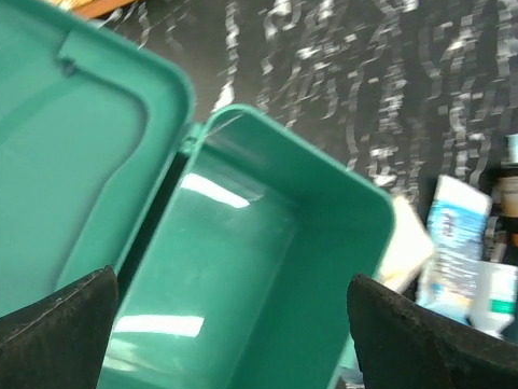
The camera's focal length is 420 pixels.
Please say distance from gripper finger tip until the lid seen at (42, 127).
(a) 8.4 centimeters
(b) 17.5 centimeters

(b) 17.5 centimeters

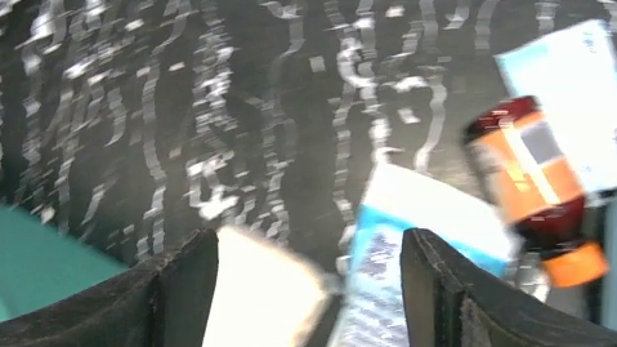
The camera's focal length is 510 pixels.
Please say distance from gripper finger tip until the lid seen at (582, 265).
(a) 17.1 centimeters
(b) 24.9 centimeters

(a) 17.1 centimeters

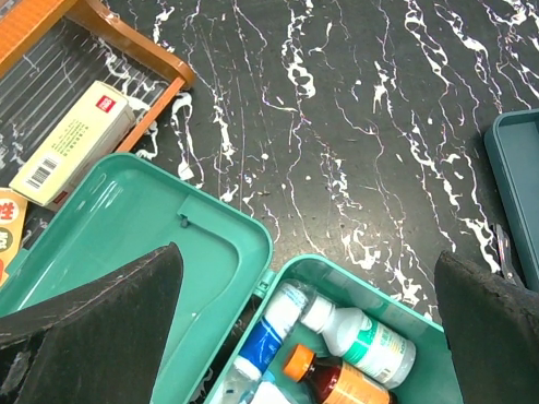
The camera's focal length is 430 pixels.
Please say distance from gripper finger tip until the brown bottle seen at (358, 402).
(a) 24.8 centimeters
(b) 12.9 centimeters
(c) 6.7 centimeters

(a) 24.8 centimeters

